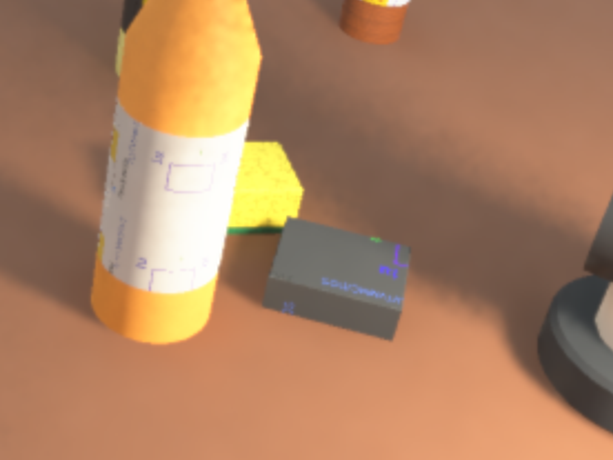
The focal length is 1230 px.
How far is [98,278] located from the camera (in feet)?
2.466

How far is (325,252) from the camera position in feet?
2.692

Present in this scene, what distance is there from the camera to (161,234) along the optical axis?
706 mm

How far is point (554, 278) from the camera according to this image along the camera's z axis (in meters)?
0.897
